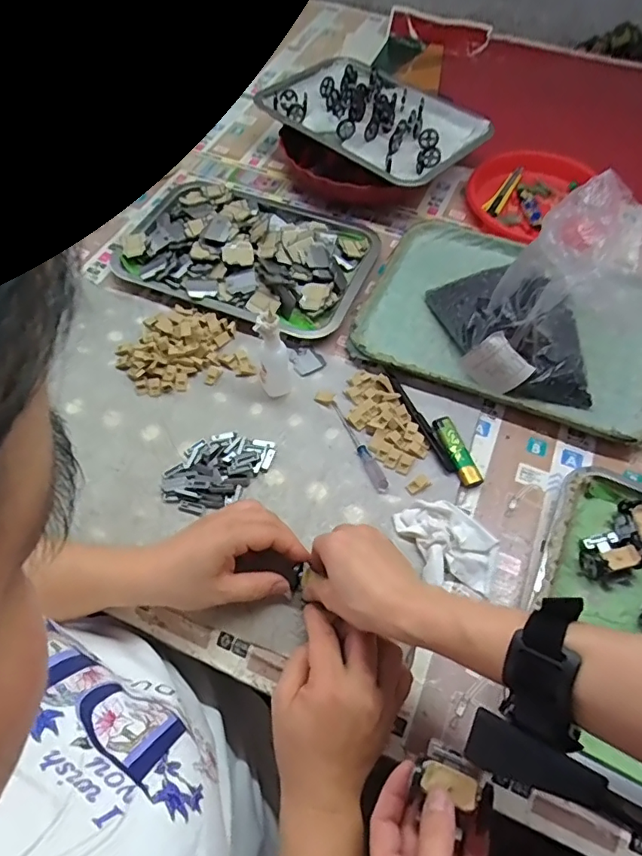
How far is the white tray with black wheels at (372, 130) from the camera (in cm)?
77.0
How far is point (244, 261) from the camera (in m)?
0.660
